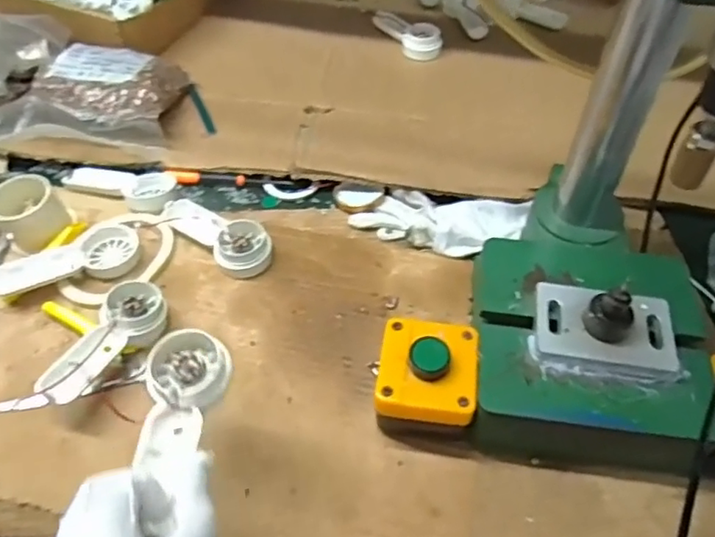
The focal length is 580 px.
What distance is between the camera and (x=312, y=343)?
48.0 centimetres

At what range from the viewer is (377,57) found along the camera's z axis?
724mm

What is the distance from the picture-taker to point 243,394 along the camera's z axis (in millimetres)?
459

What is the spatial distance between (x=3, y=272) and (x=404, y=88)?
1.460 feet

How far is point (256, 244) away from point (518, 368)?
250 millimetres

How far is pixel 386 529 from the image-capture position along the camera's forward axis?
398 mm

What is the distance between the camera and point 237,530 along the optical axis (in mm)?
398

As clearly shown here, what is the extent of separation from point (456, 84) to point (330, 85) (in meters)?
0.150

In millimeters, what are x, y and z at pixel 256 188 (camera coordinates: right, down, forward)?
(-101, -82, 596)

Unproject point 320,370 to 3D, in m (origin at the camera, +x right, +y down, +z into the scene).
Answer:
(-0.028, 0.079, 0.468)

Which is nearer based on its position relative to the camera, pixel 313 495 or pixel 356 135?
pixel 313 495

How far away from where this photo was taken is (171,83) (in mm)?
641

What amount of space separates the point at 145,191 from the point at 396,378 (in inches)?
12.90

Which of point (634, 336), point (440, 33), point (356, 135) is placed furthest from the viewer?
point (440, 33)

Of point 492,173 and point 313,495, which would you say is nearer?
point 313,495

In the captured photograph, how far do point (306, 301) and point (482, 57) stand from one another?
0.401 meters

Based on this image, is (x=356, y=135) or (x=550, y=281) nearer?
(x=550, y=281)

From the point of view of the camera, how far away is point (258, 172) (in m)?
0.598

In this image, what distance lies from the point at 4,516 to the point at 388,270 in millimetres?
329

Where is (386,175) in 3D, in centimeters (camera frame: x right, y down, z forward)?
(3.0, -9.4, 58.3)

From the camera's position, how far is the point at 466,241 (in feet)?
1.728

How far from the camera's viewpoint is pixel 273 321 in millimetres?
493

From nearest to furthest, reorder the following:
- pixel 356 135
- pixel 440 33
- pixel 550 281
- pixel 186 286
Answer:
1. pixel 550 281
2. pixel 186 286
3. pixel 356 135
4. pixel 440 33
